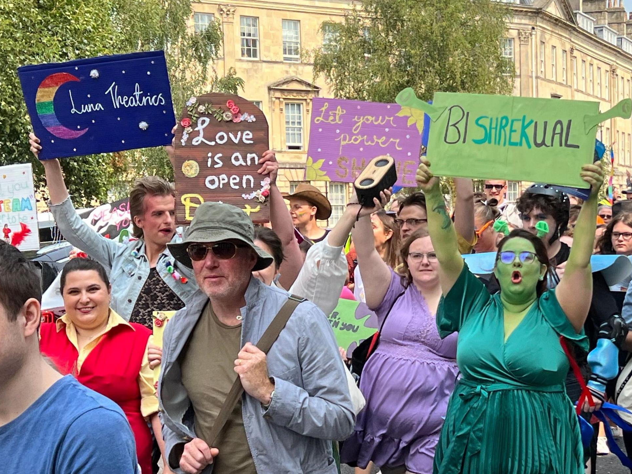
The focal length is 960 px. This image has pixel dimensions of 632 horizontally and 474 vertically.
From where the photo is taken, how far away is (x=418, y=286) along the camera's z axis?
4989 millimetres

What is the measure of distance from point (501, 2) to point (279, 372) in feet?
121

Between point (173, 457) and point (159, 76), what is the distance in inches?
103

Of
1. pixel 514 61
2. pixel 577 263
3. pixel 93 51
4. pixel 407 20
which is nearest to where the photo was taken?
pixel 577 263

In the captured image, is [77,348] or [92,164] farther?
[92,164]

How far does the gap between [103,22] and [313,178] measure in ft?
60.0

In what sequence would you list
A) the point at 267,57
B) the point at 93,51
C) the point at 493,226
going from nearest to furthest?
the point at 493,226 → the point at 93,51 → the point at 267,57

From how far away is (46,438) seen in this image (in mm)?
2191

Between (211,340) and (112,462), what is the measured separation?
4.85 ft

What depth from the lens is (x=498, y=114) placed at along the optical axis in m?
4.35

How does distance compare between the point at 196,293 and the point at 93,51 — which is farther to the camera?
the point at 93,51

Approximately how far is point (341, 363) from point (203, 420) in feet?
1.83

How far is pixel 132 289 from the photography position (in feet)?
16.8

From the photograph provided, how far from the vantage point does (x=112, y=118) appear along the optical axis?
5.55 metres

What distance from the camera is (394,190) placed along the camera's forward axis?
6.74 m

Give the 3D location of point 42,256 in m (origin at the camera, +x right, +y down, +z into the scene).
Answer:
(-4.31, 0.30, 15.17)

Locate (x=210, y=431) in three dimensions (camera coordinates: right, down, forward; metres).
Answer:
(-0.38, 0.71, 3.50)

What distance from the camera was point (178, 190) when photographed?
16.5 ft

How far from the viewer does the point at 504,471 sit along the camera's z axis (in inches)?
163

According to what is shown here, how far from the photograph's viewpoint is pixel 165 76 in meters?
5.53

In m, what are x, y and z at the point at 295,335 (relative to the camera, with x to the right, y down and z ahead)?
(-0.07, 0.36, 3.51)

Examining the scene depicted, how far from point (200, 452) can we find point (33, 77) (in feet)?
9.67

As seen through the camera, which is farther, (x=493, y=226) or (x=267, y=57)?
(x=267, y=57)
